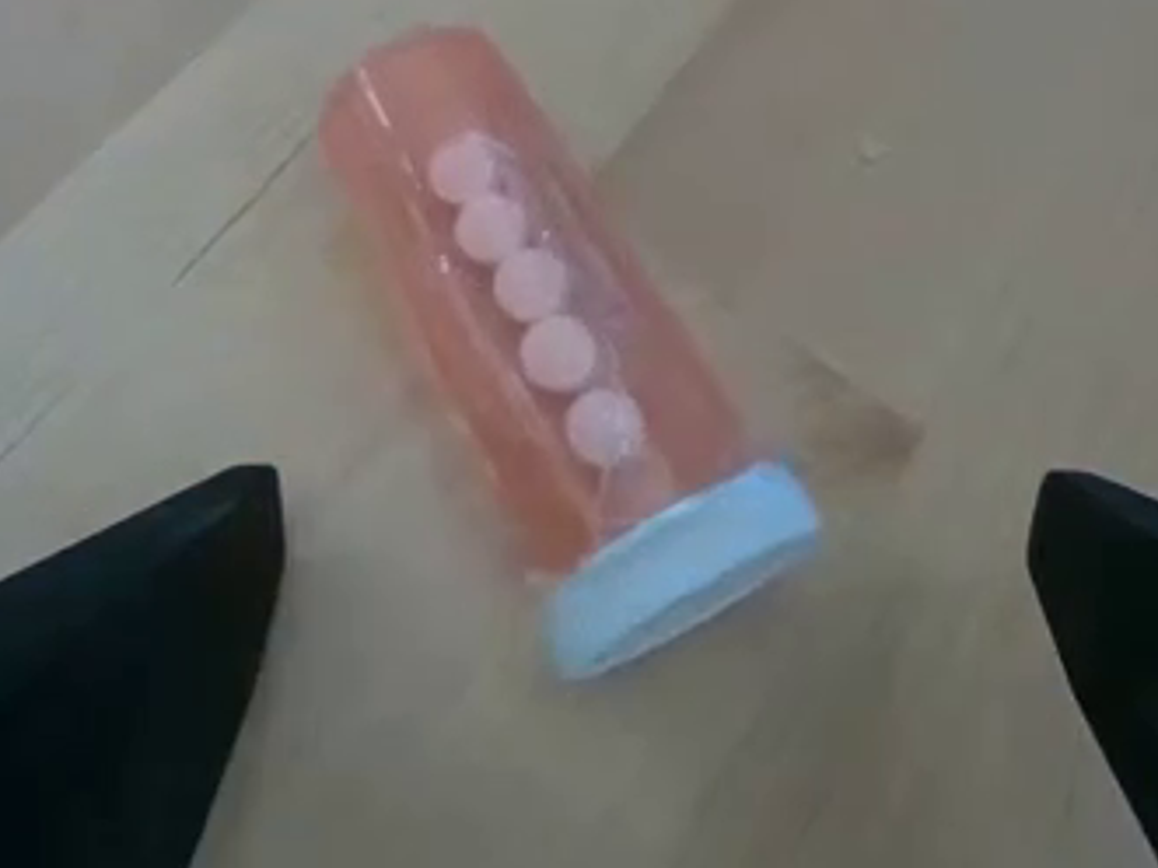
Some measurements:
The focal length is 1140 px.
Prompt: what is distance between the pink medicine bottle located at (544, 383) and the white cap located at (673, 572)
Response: approx 2.5 centimetres

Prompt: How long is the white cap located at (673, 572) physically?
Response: Roughly 2.9 centimetres.

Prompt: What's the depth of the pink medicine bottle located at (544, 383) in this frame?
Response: I'd estimate 11.8 centimetres.

